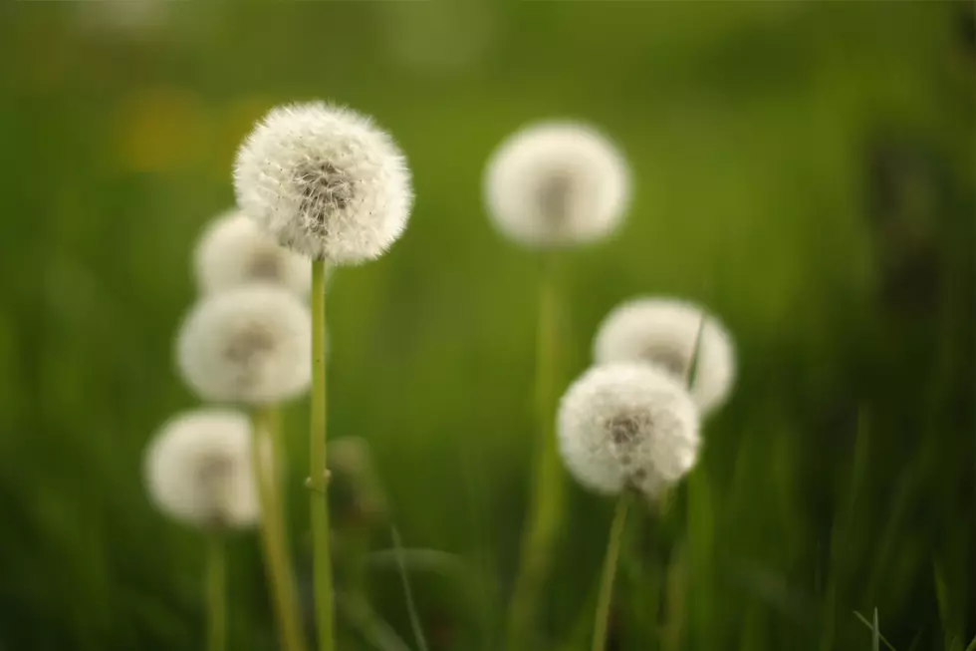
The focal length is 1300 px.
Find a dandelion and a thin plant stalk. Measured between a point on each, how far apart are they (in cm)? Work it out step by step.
Dandelion: at (552, 217), depth ≈ 40.8 cm
Thin plant stalk: at (544, 475), depth ≈ 40.2 cm
Gap across the image ≈ 8.0 cm
Depth gap = 40.8 − 40.2 = 0.6 cm
Total distance = √(gap across the image² + depth gap²) = √(8.0² + 0.6²) = 8.0 cm
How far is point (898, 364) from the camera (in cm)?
47.7
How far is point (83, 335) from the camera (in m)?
0.540
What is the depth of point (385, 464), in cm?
49.9
